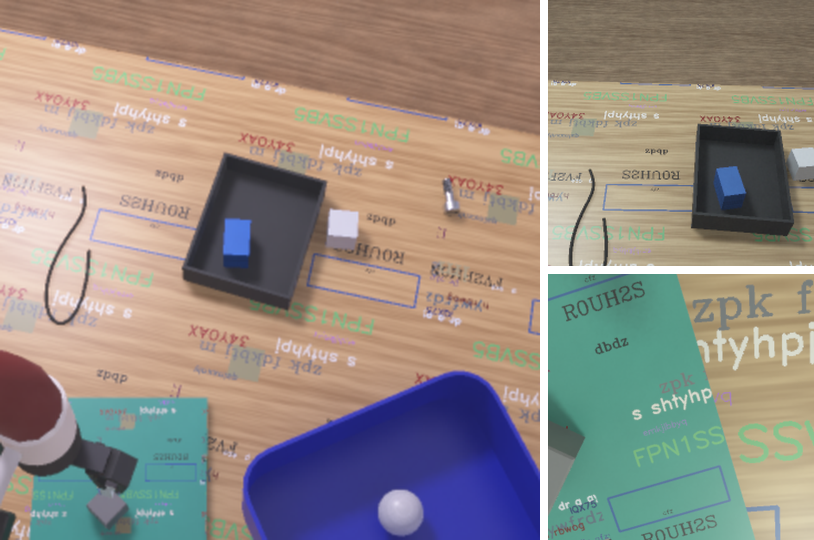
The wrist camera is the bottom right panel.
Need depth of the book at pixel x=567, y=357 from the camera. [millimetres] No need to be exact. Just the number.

191

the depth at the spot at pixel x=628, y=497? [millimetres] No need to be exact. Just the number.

206

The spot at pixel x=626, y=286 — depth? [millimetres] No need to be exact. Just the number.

186

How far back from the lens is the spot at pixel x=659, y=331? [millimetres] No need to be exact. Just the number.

190

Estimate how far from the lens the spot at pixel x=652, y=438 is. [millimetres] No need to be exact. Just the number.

201

